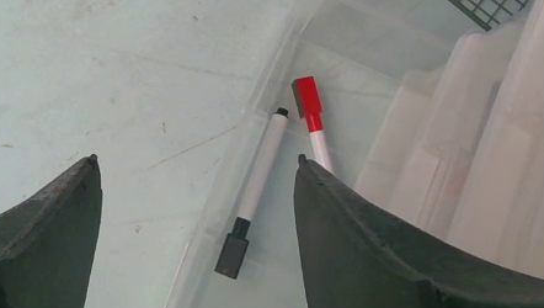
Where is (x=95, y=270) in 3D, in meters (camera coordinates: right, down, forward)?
(-0.102, 0.067, 0.302)

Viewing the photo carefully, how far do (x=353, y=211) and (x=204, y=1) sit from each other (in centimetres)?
26.8

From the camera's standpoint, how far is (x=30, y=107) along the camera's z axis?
1.007 ft

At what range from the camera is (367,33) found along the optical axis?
14.40 inches

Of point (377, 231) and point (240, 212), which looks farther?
point (240, 212)

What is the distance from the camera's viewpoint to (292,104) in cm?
34.6

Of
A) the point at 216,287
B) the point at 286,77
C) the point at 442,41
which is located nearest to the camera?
the point at 216,287

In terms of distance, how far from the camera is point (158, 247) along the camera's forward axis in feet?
1.03

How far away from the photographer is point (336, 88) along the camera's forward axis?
1.162 ft

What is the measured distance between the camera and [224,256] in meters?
0.30

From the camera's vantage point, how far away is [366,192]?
34.3 cm

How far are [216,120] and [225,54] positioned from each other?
0.04 m

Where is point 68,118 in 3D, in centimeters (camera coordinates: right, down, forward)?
(-12.5, -2.1, 31.1)

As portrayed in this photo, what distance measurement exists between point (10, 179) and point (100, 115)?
0.213 ft

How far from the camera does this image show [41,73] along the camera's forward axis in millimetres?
311

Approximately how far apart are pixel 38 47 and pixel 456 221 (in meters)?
0.25

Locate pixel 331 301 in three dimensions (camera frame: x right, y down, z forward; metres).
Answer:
(0.012, 0.029, 0.112)

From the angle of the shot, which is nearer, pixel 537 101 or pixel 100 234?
pixel 537 101

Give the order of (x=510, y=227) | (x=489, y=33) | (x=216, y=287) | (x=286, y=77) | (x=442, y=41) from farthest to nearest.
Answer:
(x=442, y=41), (x=286, y=77), (x=216, y=287), (x=489, y=33), (x=510, y=227)

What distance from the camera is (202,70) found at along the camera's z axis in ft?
1.10

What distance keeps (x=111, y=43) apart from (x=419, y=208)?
20.4 centimetres

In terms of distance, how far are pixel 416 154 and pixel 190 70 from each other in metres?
0.14

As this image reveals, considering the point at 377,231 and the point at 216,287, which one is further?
the point at 216,287
